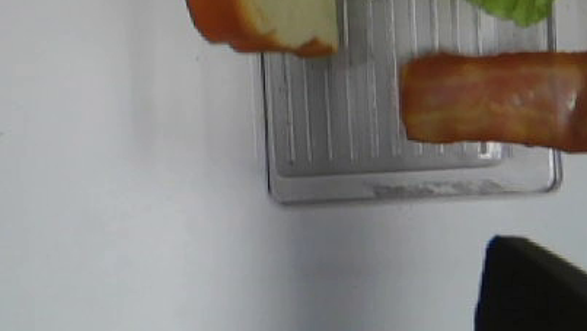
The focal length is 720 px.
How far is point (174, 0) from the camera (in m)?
0.378
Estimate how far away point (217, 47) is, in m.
0.378
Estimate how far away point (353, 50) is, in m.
0.376
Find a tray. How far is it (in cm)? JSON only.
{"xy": [338, 145], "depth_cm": 37.8}
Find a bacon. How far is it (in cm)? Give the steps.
Position in the image: (536, 98)
Opposite edges: (507, 54), (507, 142)
Span in the image = 142 − 54 = 88 px
True span ≈ 4.3 cm
Depth = focal length × true span / span in the image = 720 × 4.3 / 88 = 35.2 cm
